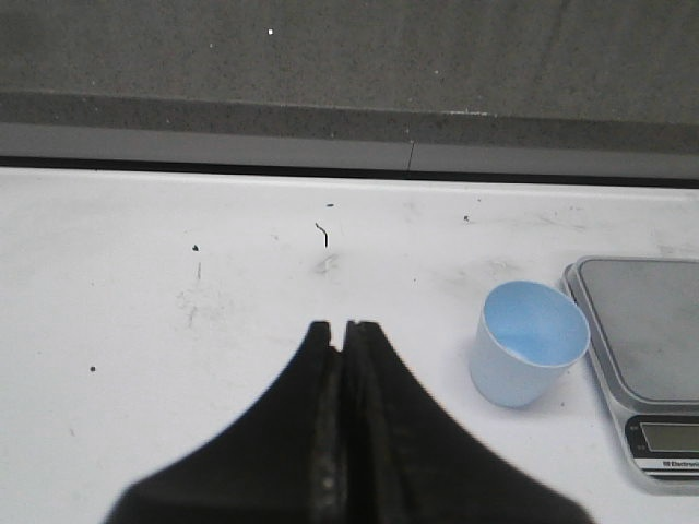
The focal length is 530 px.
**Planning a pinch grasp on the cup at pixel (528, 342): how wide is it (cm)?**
10.0 centimetres

